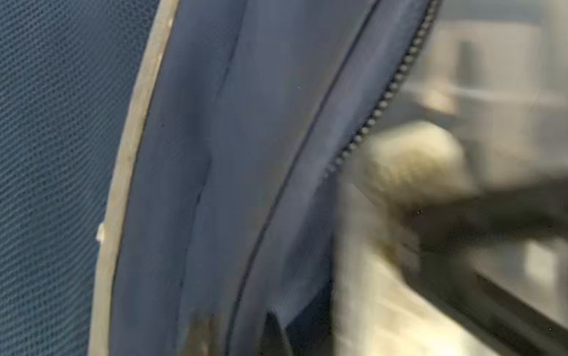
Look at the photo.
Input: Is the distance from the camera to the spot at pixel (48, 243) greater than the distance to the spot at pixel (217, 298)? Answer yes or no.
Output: Yes
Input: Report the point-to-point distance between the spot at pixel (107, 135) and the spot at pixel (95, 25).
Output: The distance is about 35 mm.
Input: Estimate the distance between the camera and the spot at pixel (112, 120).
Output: About 144 mm from the camera.
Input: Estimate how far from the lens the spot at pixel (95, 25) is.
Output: 148 mm.
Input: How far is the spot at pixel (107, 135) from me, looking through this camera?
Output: It's about 144 mm away.
